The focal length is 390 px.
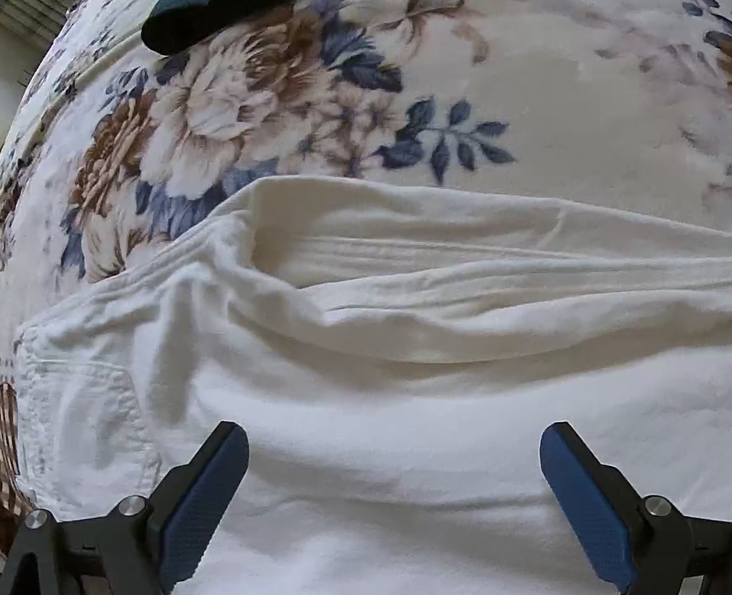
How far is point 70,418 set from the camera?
219 millimetres

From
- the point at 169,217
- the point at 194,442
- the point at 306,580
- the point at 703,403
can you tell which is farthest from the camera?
the point at 169,217

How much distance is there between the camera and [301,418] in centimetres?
16.6

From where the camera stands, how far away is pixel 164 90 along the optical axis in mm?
300

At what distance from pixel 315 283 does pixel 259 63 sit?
0.667ft

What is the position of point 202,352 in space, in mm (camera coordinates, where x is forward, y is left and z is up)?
(192, 88, -29)

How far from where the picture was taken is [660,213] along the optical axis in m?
0.148

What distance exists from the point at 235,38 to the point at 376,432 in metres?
0.344

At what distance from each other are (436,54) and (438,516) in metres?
0.255

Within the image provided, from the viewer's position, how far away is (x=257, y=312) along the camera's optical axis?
0.182m

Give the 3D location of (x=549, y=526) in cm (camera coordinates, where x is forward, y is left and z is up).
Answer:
(11.5, -6.9, -8.7)

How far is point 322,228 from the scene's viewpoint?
0.199 metres

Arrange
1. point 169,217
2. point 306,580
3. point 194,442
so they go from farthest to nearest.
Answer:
point 169,217 > point 194,442 > point 306,580

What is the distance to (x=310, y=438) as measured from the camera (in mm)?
162

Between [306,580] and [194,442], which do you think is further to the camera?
[194,442]

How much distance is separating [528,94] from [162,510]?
243mm

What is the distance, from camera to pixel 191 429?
184 millimetres

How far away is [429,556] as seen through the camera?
0.416ft

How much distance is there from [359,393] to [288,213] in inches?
4.10

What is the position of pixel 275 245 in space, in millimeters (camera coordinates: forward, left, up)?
(205, 49, 28)

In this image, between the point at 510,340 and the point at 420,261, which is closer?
the point at 510,340

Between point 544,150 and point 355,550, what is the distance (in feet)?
0.698
